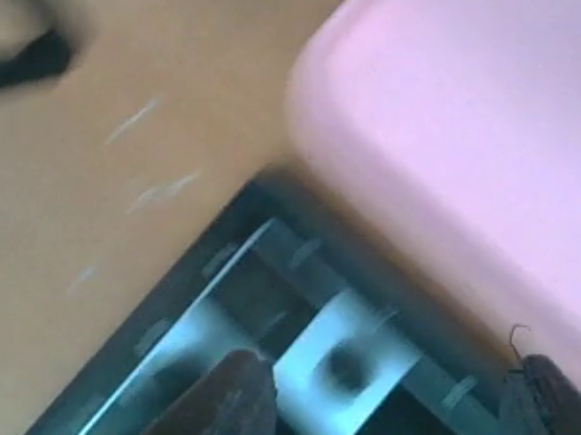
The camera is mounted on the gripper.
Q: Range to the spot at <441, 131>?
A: Around 251 mm.
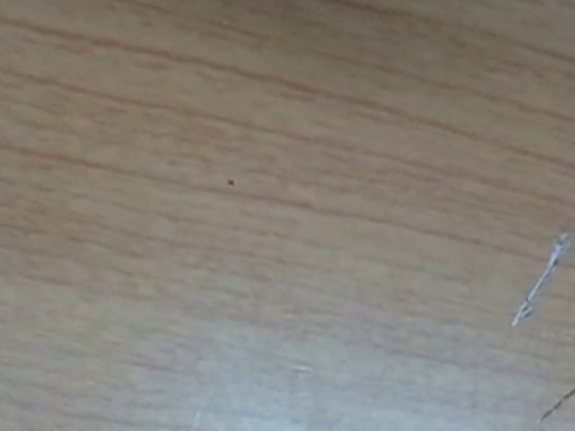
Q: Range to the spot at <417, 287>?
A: Around 145 mm.
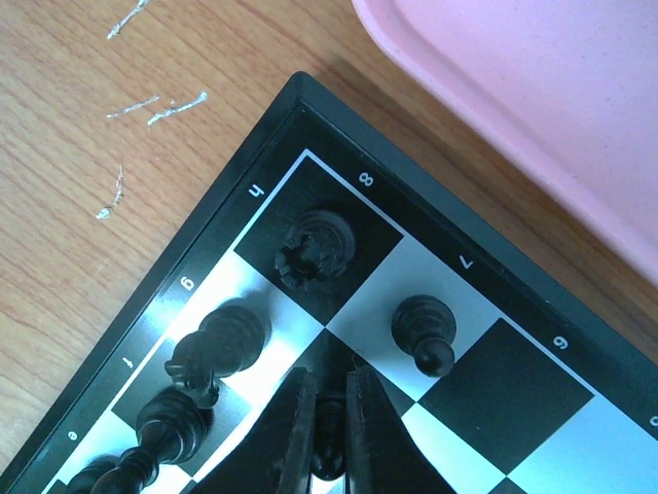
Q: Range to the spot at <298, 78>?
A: Around 99 mm.
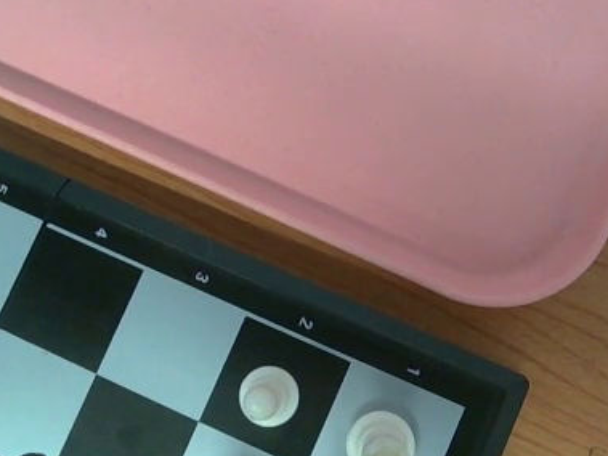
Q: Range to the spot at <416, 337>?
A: Around 170 mm.
